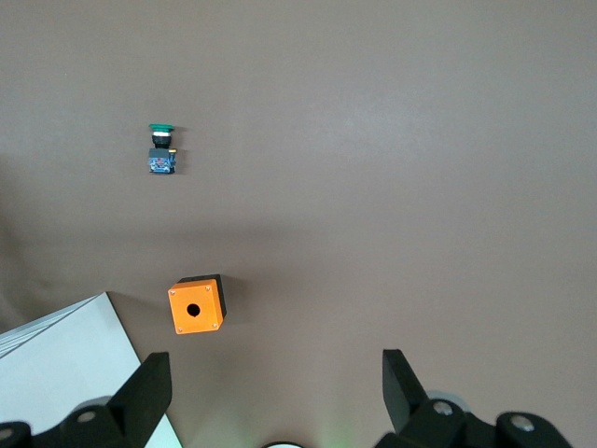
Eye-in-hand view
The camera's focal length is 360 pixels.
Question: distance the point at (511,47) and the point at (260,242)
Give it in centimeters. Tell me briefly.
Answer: Estimated: 51.3 cm.

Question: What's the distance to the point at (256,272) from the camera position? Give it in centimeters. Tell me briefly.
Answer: 63.6 cm or so.

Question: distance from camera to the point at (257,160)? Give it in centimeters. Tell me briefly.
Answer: 60.4 cm from the camera.

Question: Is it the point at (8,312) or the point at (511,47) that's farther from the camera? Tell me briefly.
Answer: The point at (8,312) lies farther out.

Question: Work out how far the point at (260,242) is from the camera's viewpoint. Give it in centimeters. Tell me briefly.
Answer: That's 62.7 cm.

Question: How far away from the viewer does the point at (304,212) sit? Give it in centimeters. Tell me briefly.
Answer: I'd estimate 61.6 cm.

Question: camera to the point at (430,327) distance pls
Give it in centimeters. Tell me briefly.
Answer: About 64.6 cm.

